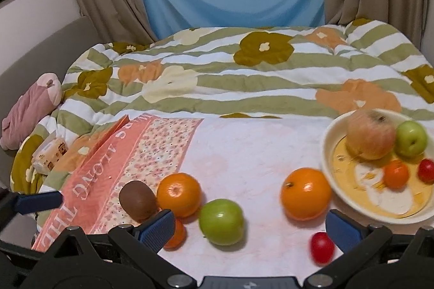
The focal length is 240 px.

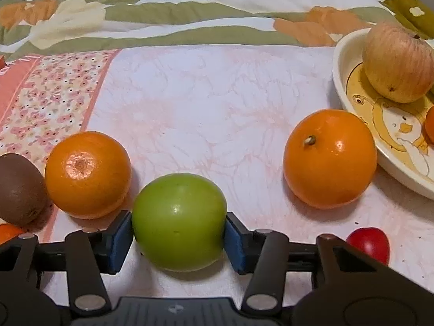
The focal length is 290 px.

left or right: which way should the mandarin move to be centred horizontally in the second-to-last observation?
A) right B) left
B
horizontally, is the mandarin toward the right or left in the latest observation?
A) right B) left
B
